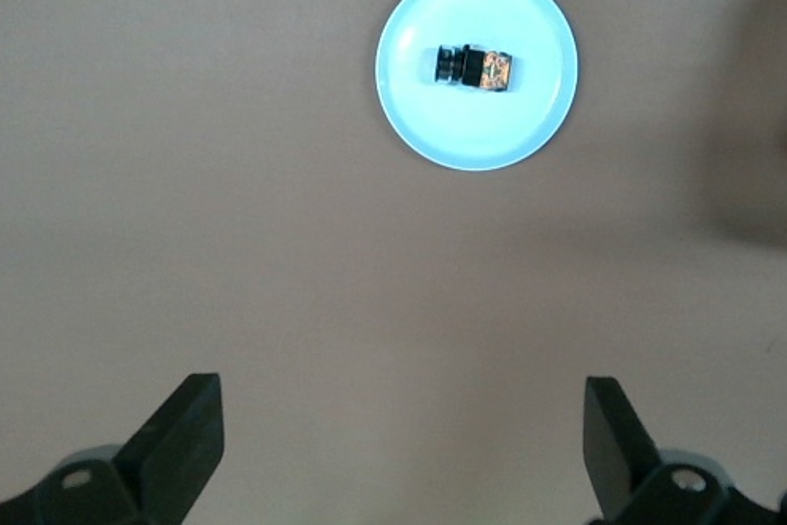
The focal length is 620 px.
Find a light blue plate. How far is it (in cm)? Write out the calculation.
Position in the image: (466, 129)
Endpoints: (376, 68), (576, 68)
Span in pixels = 576 - 376 = 200 px
Actual span ≈ 18.5 cm
Distance = focal length * actual span / span in pixels = 620 * 18.5 / 200 = 57.4 cm
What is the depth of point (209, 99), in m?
0.596
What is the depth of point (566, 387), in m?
0.641
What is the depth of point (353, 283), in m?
0.626
